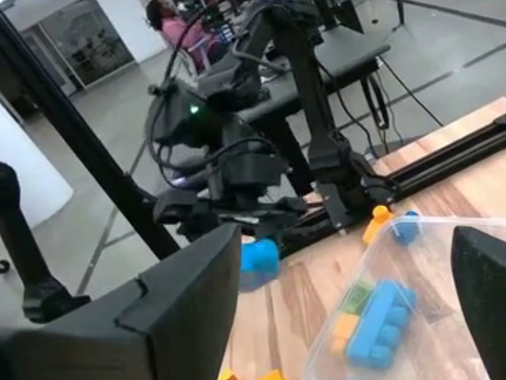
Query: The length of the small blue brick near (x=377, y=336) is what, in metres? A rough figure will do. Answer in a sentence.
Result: The longest side of the small blue brick near (x=377, y=336) is approximately 0.12 m.
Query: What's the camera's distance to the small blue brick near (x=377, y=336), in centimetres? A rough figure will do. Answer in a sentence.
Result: The small blue brick near (x=377, y=336) lies at roughly 60 cm from the camera.
